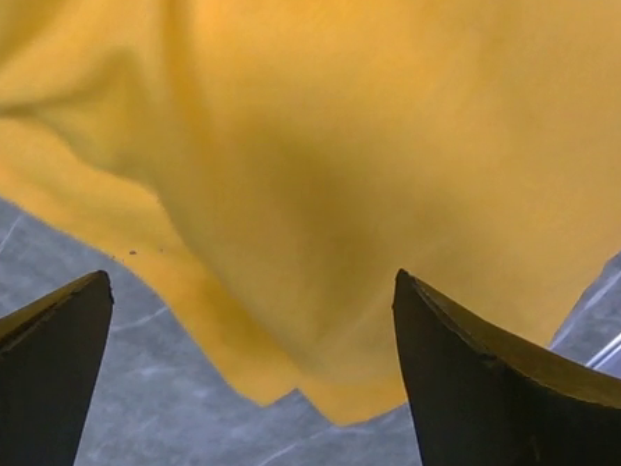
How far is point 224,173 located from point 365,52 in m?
0.052

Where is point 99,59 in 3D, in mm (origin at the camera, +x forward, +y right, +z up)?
(138, -55, 45)

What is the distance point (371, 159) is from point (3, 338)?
10.7cm

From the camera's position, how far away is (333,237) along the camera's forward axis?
0.578ft

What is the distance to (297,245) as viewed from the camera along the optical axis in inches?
6.92

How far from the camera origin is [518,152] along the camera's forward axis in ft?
0.561

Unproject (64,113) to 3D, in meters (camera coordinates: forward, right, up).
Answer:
(0.150, -0.070, 0.034)

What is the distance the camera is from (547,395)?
2.83 inches

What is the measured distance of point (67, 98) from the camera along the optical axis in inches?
5.69

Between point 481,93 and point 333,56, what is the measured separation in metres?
0.046

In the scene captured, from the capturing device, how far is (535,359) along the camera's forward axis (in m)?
0.091

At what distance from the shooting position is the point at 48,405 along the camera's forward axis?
4.13 inches

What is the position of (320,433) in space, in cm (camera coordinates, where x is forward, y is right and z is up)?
(32.1, 0.6, -11.6)

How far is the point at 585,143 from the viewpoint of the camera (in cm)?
17.5

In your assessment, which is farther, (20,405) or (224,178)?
(224,178)

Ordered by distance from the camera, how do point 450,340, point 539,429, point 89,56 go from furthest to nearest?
point 89,56
point 450,340
point 539,429

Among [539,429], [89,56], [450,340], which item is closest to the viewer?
[539,429]

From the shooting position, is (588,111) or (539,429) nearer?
(539,429)

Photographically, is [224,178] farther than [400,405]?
No

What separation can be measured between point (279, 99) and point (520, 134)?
7.5 cm

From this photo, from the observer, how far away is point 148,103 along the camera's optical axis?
14.5 cm

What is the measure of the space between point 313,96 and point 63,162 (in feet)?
0.361

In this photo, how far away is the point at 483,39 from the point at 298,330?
109mm
